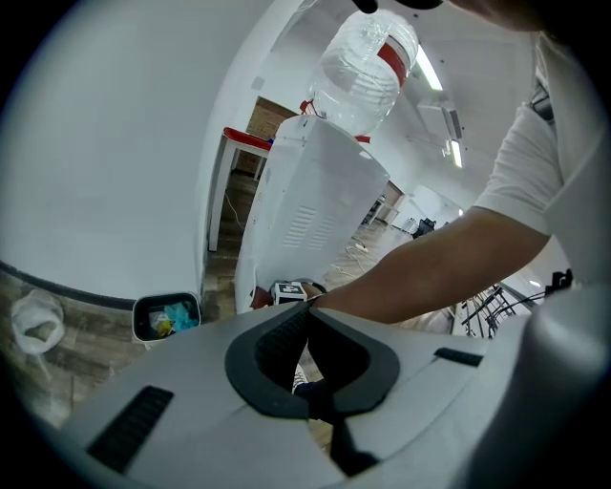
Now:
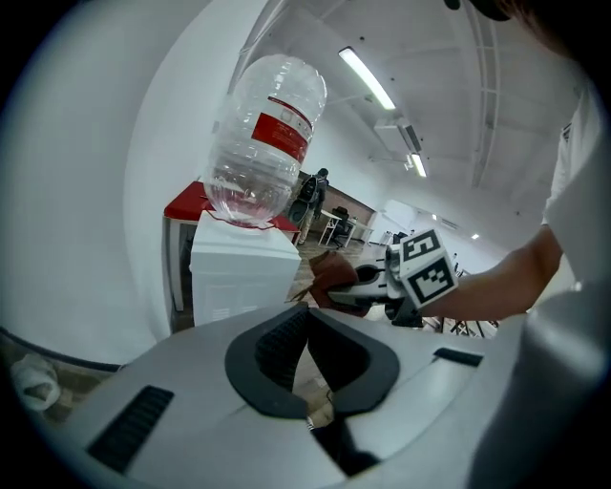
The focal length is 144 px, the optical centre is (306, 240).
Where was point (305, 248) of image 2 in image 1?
hidden
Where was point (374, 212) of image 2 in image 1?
[402, 195]
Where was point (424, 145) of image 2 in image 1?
[464, 134]
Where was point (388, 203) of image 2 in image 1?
[417, 188]
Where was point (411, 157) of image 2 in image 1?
[451, 143]
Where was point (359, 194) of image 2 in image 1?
[391, 172]
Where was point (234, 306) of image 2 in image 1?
[321, 207]
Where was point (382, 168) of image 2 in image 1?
[418, 150]
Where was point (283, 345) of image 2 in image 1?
on the gripper
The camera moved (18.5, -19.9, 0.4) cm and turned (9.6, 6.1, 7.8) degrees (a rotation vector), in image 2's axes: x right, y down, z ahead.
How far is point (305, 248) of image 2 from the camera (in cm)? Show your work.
Match in image 1: hidden, so can't triangulate
Depth by eye ≈ 278.5 cm
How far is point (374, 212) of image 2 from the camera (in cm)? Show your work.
Match in image 1: (402, 195)
Lens distortion: too large to triangulate
Depth by eye ≈ 494.0 cm
